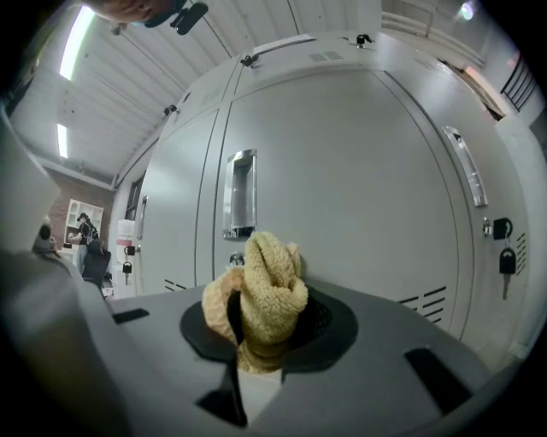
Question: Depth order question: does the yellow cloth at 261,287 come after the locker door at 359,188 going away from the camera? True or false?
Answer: False.

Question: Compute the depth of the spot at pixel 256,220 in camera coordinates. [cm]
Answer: Close to 12.9cm.

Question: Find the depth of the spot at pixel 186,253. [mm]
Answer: Roughly 155mm from the viewpoint.

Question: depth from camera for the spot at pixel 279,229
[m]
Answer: Looks like 0.119m.

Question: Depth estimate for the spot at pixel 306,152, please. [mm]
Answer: Depth: 126mm.

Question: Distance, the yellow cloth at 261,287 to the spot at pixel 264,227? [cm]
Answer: ~6.7cm

